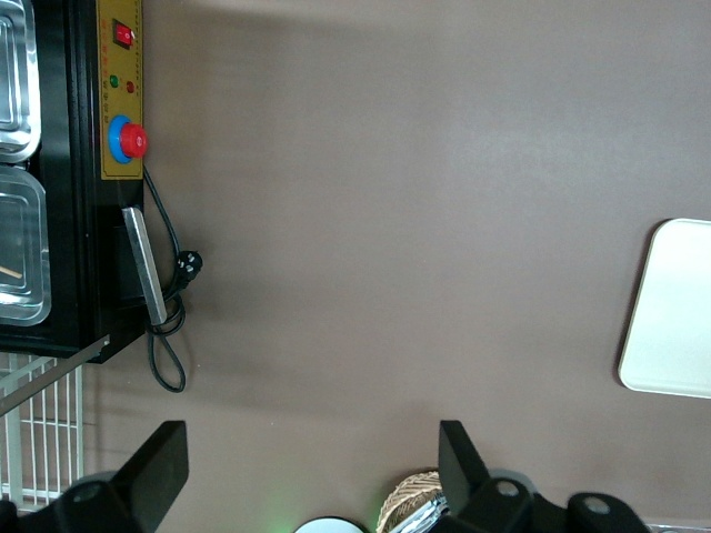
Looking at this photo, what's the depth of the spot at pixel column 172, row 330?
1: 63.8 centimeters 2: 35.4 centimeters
1
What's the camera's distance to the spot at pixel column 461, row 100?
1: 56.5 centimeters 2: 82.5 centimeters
1
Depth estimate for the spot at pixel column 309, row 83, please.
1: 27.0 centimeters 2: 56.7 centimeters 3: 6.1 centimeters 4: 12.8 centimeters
2
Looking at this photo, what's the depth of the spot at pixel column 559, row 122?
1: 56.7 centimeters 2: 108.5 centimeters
1
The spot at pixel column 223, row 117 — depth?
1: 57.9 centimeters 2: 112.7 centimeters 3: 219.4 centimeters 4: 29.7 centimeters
1
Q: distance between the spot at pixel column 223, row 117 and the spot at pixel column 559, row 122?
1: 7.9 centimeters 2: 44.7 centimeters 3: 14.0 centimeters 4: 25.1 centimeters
2
